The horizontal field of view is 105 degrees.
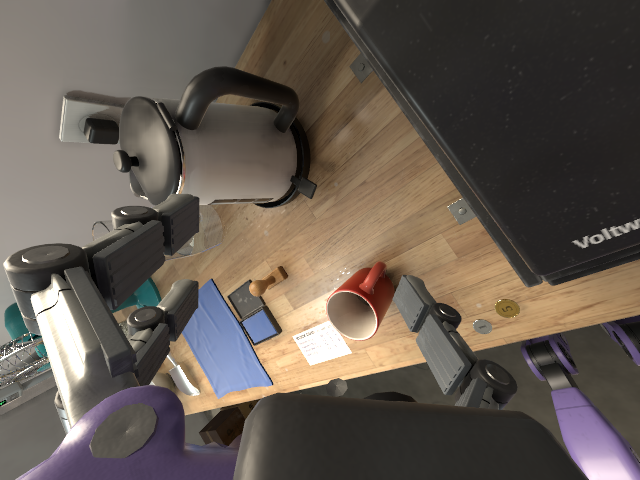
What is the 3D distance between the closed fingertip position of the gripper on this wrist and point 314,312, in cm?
37.9

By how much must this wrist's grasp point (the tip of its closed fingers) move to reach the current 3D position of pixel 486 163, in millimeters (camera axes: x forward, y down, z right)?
(18, -74, 125)

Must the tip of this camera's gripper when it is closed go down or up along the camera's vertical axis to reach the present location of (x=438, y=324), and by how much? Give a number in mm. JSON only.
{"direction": "down", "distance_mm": 20}

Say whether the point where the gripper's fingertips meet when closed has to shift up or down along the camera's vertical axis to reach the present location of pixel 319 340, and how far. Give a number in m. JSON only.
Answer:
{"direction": "down", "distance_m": 0.192}

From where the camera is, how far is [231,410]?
216.7 cm

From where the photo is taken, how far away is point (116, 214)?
3.64 inches

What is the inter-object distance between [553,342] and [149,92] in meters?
1.094

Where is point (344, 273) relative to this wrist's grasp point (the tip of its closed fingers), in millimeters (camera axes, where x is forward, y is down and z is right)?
(294, 39, 54)

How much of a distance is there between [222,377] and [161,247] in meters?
0.834

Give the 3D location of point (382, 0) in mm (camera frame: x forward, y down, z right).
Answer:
(145, -141, 37)

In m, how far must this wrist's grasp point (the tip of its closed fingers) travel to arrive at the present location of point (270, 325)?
0.466

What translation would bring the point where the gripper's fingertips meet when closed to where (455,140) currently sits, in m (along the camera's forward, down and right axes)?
(0.016, -0.089, 0.103)

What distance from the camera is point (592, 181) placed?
15.7cm

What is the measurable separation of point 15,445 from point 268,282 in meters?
3.498

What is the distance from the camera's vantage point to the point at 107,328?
5.1cm

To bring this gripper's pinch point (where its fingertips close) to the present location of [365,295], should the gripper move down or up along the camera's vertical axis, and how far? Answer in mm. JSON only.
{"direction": "down", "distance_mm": 53}

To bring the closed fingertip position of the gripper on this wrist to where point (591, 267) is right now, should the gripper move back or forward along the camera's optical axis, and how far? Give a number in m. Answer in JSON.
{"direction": "forward", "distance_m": 0.052}

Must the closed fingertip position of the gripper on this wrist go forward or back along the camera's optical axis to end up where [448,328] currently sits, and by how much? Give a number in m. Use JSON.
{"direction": "back", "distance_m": 0.035}

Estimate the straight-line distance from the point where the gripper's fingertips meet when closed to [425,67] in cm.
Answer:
15.0

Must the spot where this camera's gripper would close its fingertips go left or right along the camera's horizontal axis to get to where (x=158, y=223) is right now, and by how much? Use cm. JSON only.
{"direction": "left", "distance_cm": 5.2}
